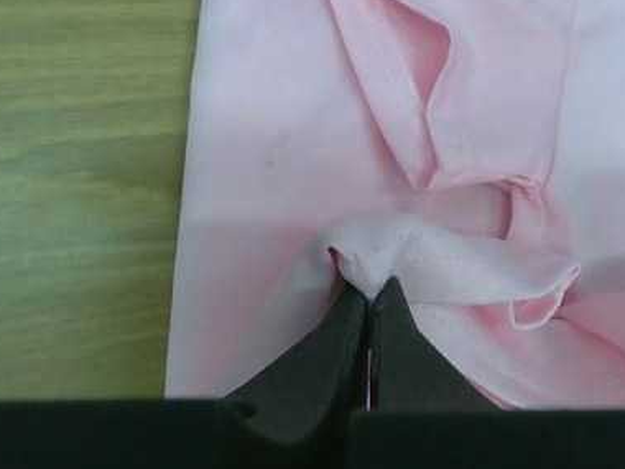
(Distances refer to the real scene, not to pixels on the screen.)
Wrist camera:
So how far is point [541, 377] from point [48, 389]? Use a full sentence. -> As the crow flies, point [541, 377] to point [48, 389] is 164 mm.
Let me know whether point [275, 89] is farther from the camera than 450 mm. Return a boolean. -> false
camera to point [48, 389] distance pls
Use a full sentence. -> The camera is separated from point [48, 389] by 223 mm.
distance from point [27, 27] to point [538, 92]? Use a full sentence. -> The actual distance between point [27, 27] and point [538, 92] is close to 181 mm.
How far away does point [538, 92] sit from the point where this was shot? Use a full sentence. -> The estimated depth of point [538, 92] from the camera is 242 mm.
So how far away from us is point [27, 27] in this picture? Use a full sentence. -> The camera sees point [27, 27] at a depth of 215 mm.
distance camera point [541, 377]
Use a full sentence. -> Looking through the camera, point [541, 377] is about 216 mm away.
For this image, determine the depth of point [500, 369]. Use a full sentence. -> The camera's distance to point [500, 369] comes out to 215 mm.
